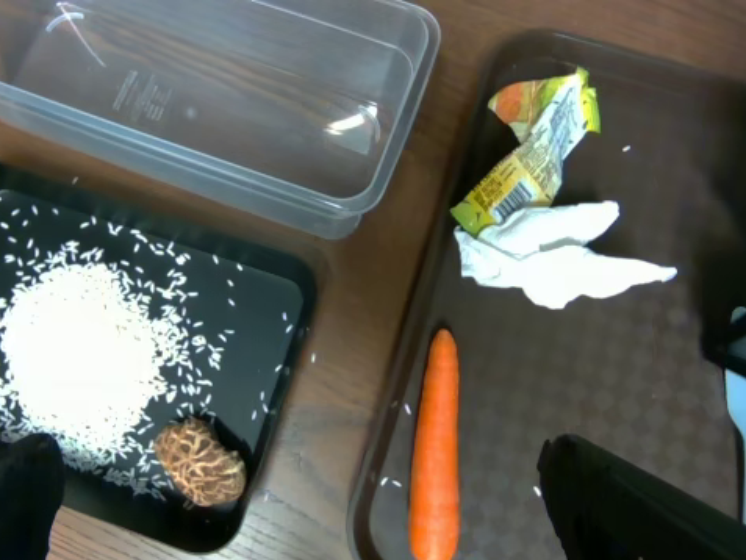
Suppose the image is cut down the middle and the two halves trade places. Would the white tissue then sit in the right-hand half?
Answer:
no
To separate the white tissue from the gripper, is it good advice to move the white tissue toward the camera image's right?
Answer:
yes
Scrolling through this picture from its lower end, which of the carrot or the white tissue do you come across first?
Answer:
the carrot
